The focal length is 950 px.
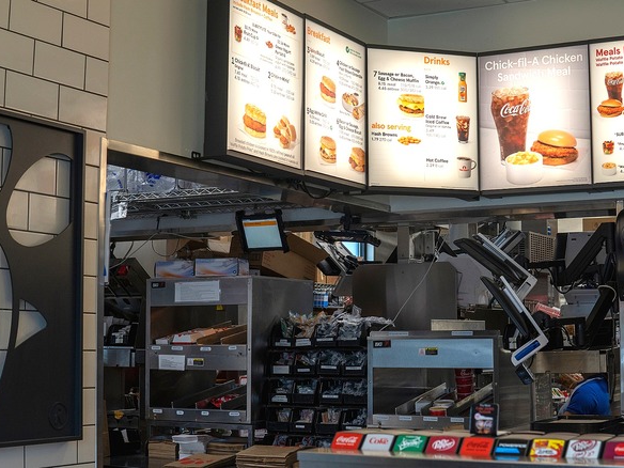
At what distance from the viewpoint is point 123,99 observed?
14.3 ft

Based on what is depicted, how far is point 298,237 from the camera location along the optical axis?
7371 millimetres

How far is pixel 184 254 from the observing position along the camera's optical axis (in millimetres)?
6997

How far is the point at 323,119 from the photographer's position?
536cm

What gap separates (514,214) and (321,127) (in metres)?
1.48

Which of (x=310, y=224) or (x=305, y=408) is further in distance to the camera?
(x=310, y=224)

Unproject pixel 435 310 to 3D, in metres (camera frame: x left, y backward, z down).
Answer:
(-0.87, -6.69, 0.54)

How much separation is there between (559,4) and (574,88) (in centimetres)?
66

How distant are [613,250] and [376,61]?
5.93ft

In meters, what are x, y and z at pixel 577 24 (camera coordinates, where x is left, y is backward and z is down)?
(-1.64, -5.82, -1.30)

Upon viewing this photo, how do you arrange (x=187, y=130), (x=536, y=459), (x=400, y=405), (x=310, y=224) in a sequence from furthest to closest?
1. (x=310, y=224)
2. (x=400, y=405)
3. (x=187, y=130)
4. (x=536, y=459)

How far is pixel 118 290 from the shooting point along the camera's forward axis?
23.7 ft

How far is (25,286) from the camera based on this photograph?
3.77m

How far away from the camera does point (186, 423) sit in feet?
19.3

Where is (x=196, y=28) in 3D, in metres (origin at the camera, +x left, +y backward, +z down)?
(0.58, -4.77, -1.03)

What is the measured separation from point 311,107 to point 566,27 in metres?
1.79

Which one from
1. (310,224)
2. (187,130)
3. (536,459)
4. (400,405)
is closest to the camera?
(536,459)

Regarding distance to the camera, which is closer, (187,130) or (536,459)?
(536,459)

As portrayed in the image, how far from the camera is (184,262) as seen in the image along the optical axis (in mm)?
6269

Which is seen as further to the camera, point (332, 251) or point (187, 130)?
point (332, 251)

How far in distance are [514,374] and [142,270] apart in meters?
3.15

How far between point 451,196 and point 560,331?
1.04 meters

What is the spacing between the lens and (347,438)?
281 centimetres
